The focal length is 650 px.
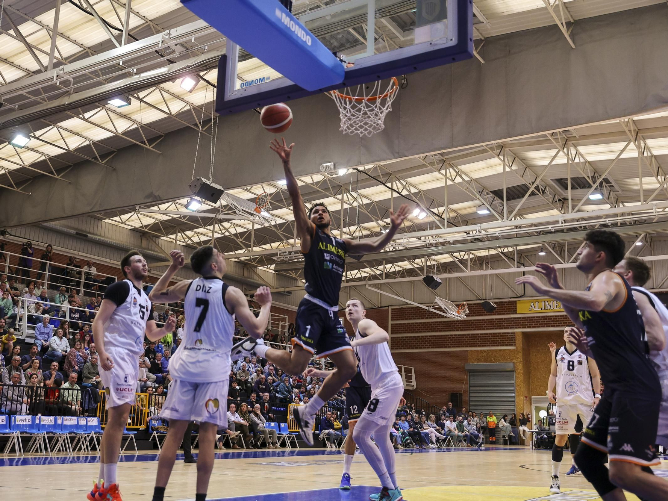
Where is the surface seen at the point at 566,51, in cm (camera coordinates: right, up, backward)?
(549, 471, -1541)

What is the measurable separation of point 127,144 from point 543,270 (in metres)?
20.5

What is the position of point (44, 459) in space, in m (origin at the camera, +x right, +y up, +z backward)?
(-5.03, -3.63, -11.23)

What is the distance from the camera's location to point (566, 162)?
22948 millimetres

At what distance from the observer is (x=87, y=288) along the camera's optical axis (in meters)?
26.8

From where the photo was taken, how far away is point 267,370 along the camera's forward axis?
23566 mm

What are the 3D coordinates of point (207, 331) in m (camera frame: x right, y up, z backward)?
(-0.99, -0.63, -5.07)

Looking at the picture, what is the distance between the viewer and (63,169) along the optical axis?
23.9m

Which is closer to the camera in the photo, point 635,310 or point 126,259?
point 635,310

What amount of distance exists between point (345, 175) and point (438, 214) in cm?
615

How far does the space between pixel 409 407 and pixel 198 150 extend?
1704cm

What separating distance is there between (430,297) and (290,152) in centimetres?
3363

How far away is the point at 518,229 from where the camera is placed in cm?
2470

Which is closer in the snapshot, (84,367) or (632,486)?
(632,486)

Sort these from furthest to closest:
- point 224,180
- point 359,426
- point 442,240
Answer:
1. point 442,240
2. point 224,180
3. point 359,426

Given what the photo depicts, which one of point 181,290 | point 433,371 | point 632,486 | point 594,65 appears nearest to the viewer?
point 632,486

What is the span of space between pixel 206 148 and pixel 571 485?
608 inches

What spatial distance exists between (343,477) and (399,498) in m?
1.43

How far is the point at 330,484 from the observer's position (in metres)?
8.22

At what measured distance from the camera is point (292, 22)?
674 centimetres

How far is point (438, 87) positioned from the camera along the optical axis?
55.7 ft

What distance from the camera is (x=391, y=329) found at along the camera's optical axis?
3992cm

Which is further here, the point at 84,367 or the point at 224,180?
the point at 224,180
